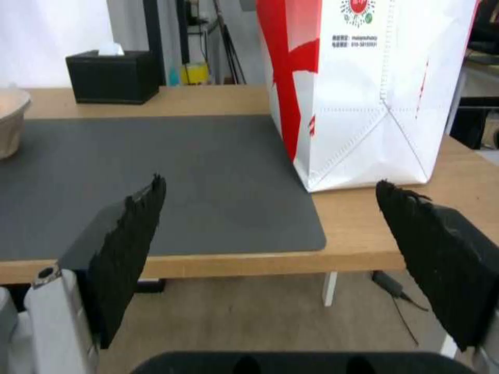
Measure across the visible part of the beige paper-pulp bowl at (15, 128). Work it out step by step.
Real span ≈ 13.1 cm
Opposite edges: (15, 87), (15, 152)
Apparent span = 152 - 87 = 65 px
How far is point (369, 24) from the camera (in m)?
0.312
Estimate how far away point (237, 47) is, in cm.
310.5
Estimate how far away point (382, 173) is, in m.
0.382
